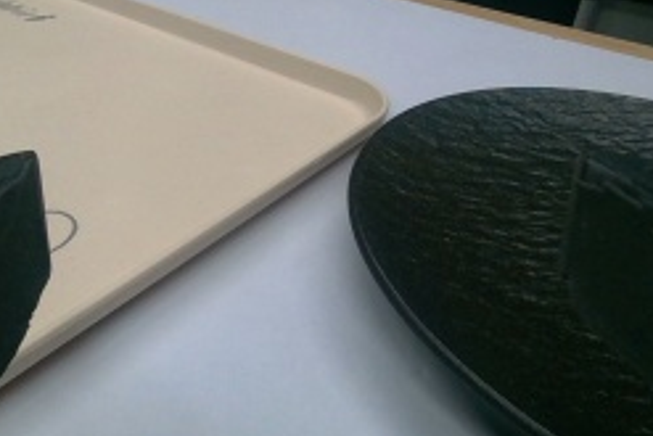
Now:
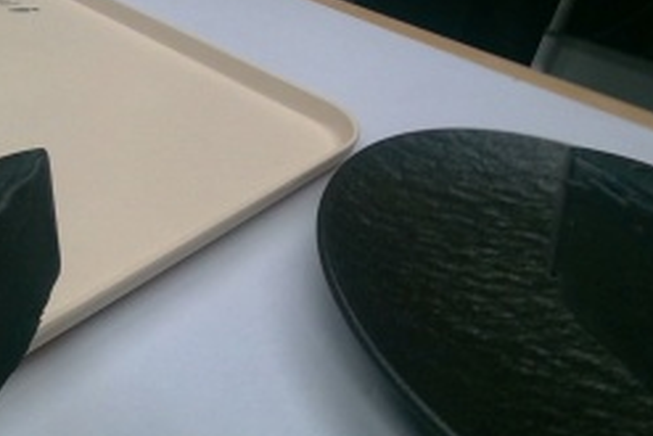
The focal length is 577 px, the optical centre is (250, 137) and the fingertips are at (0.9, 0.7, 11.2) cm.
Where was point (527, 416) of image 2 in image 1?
[599, 386]
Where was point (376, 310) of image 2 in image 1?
[418, 282]
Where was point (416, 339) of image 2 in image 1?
[466, 311]
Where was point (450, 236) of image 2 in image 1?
[496, 201]
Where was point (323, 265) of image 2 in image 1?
[358, 241]
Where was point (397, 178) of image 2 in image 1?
[433, 145]
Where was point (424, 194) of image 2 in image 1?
[463, 159]
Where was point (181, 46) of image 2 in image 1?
[199, 37]
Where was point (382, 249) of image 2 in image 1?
[421, 219]
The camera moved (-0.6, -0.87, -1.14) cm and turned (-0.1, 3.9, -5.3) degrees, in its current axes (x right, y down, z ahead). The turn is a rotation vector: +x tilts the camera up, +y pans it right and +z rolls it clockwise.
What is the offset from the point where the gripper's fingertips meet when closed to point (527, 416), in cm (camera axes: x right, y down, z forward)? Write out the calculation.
Same point in image 1: (599, 386)
Lens distortion: small
With the camera's turn undone = (599, 386) rotated by (0.1, -3.9, 5.3) degrees = (524, 404)
Parallax in y = 404 − 416 = -12 px
Pixels from centre = 404 − 137 = 267 px
Depth = (focal length × move down − pixels from centre × move ahead) / parallax = (577 × (-0.87) − 267 × (-1.14)) / (-12) = (-501.99 − (-304.38)) / (-12) = -197.61 / (-12) = 16.5 cm
Right of the camera = (x − centre x) × depth / focal length = (527 − 250) × 16.5 / 577 = 7.9 cm
Down from the camera = (y − centre y) × depth / focal length = (416 − 137) × 16.5 / 577 = 8.0 cm
Offset = (right, down, depth) − fingertips = (7.9, 8.0, 16.5) − (0.9, 0.7, 11.2) = (7.0, 7.3, 5.3) cm
Between the fingers? no
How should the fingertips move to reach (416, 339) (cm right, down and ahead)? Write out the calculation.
Same point in image 1: (466, 311)
Lens distortion: small
With the camera's turn undone = (466, 311) rotated by (0.1, -3.9, 5.3) degrees = (406, 323)
Parallax in y = 323 − 339 = -16 px
Pixels from centre = 323 − 137 = 186 px
Depth = (focal length × move down − pixels from centre × move ahead) / parallax = (577 × (-0.87) − 186 × (-1.14)) / (-16) = (-501.99 − (-212.04)) / (-16) = -289.95 / (-16) = 18.1 cm
Right of the camera = (x − centre x) × depth / focal length = (416 − 250) × 18.1 / 577 = 5.2 cm
Down from the camera = (y − centre y) × depth / focal length = (339 − 137) × 18.1 / 577 = 6.3 cm
Offset = (right, down, depth) − fingertips = (5.2, 6.3, 18.1) − (0.9, 0.7, 11.2) = (4.3, 5.6, 6.9) cm
Between the fingers? no
